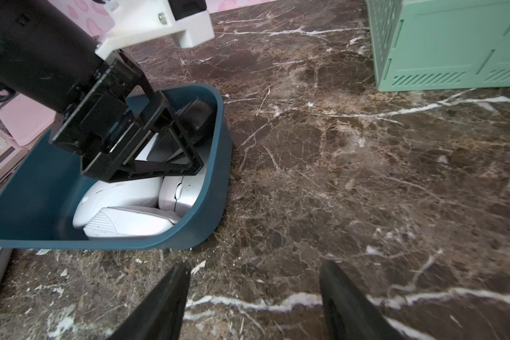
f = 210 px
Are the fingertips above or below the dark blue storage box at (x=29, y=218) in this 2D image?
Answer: below
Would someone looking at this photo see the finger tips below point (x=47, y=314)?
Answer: no
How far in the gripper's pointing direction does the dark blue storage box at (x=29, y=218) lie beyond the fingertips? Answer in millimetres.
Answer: 112
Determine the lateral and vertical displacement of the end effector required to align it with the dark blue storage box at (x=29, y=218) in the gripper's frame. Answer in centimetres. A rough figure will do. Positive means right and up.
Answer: (-25, -7)
